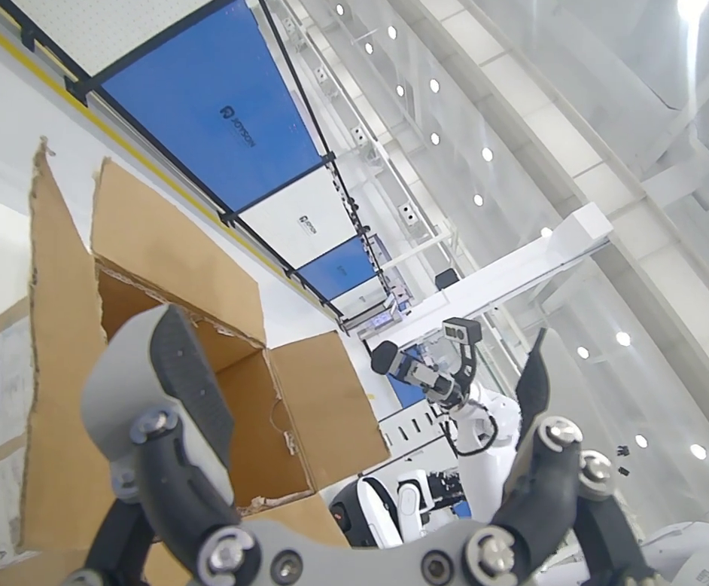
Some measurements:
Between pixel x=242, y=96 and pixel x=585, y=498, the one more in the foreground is pixel x=585, y=498.
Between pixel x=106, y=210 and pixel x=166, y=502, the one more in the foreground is pixel x=166, y=502.
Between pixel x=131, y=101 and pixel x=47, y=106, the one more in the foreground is pixel x=47, y=106.
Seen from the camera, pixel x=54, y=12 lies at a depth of 1.65 metres.
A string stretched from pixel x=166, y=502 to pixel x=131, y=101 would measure 2.70 metres.
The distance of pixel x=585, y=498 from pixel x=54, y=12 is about 2.54 metres.
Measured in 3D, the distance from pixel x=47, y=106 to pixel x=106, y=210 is 1.98 metres.
